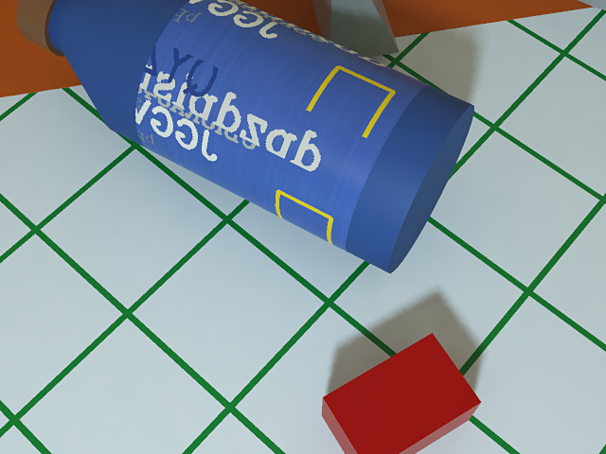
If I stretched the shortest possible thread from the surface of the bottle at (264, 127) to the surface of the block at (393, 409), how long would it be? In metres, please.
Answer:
0.024
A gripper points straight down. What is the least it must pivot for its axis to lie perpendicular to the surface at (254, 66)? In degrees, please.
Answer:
10
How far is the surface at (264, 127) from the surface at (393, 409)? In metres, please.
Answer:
0.093
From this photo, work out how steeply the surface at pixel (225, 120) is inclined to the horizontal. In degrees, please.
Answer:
46
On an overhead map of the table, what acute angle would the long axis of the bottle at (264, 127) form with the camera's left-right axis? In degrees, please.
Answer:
30
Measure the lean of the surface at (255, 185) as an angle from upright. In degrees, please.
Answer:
10
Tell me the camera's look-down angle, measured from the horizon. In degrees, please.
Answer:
62
